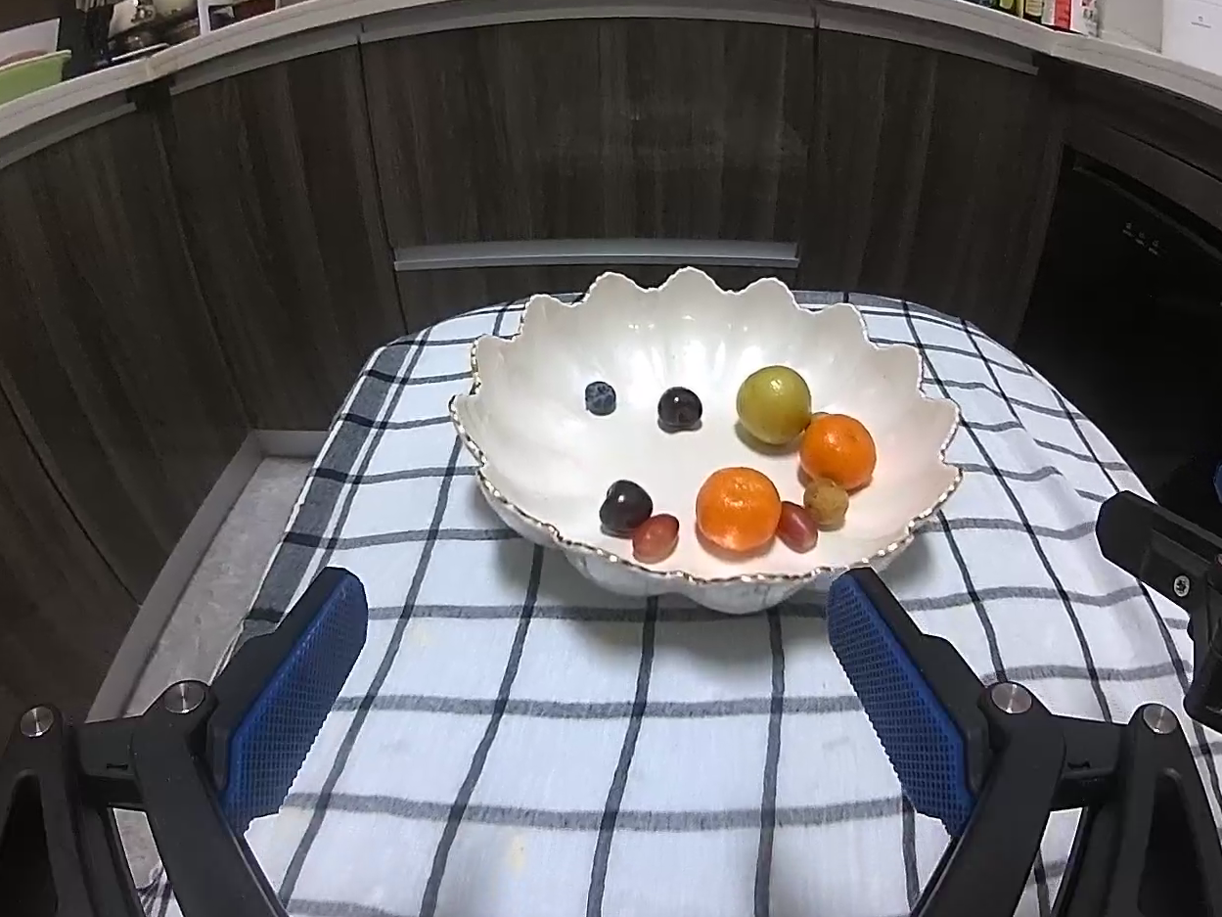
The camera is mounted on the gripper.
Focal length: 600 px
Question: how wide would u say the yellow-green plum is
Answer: The yellow-green plum: about 4.7 cm.

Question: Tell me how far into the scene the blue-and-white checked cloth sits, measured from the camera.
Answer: 23.0 cm, roughly.

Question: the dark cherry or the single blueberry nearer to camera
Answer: The dark cherry is nearer.

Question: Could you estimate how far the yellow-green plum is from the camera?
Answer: Approximately 35.4 cm.

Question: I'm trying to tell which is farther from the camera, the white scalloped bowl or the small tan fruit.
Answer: The white scalloped bowl is further away.

